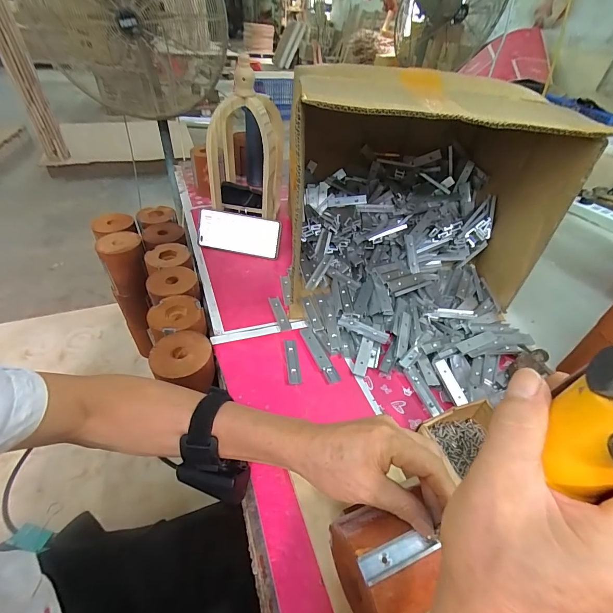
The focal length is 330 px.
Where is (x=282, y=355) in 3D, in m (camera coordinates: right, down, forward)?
(-0.035, 0.071, 0.488)

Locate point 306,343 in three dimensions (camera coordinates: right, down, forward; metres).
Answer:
(0.000, 0.055, 0.503)

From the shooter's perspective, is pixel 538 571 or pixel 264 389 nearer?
pixel 538 571

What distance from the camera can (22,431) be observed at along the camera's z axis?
255 millimetres

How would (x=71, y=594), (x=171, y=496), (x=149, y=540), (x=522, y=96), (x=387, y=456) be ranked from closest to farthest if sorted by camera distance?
(x=387, y=456), (x=71, y=594), (x=149, y=540), (x=522, y=96), (x=171, y=496)

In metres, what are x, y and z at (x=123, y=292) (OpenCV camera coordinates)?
(-0.358, -0.027, 0.654)

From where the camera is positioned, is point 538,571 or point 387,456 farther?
point 387,456

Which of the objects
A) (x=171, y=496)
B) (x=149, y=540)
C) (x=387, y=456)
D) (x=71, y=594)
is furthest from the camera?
(x=171, y=496)

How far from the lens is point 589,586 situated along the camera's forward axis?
11.9 centimetres

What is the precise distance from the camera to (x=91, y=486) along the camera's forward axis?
1.937ft

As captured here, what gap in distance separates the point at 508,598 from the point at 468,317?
0.444 m

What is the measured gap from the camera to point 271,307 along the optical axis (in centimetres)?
56.1

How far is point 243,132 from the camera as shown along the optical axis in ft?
2.680

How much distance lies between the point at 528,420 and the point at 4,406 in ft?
1.102

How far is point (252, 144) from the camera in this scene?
0.743 m

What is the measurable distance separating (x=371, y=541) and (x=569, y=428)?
0.184 meters

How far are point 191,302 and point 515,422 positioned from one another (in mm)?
461

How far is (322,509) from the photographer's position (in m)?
0.332

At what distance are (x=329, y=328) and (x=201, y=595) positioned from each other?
0.364 metres

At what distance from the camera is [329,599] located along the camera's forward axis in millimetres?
289

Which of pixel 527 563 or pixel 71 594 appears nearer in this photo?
pixel 527 563

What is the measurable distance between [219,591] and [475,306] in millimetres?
543

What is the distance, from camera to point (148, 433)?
1.003ft
